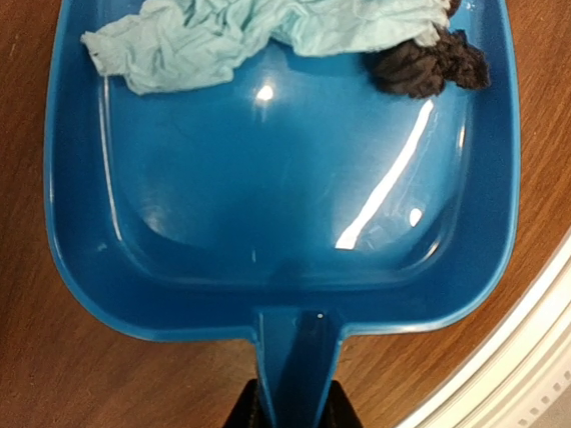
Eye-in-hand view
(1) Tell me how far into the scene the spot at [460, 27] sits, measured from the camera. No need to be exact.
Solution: 83 mm
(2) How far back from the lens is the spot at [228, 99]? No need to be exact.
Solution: 82 mm
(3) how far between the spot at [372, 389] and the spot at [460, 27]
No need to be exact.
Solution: 140 mm
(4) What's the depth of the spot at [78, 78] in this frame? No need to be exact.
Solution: 67 mm
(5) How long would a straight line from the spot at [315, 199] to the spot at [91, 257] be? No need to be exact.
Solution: 60 mm
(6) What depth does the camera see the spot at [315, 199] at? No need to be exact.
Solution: 90 mm
